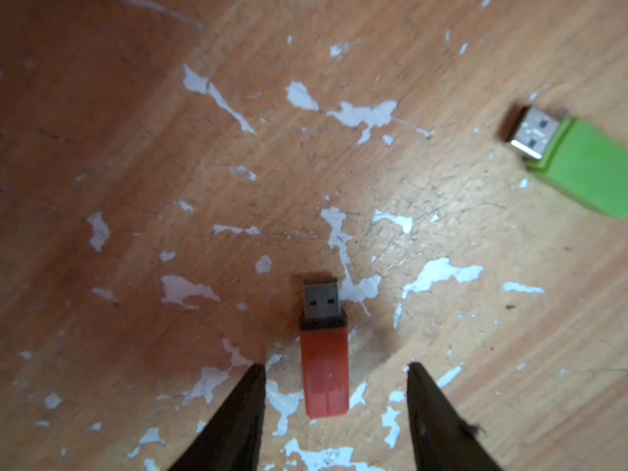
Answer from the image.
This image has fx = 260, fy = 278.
Prompt: How wide is the orange usb drive at pixel (322,319) where the fingers would close on it? Roughly is fine.
Response: 16mm

Prompt: Along whichever side is longest, how long is the orange usb drive at pixel (322,319)? Roughly is fine.
Response: 49mm

Prompt: Compute the depth of the orange usb drive at pixel (322,319) in camera coordinates. Roughly is fine.
Response: 92mm

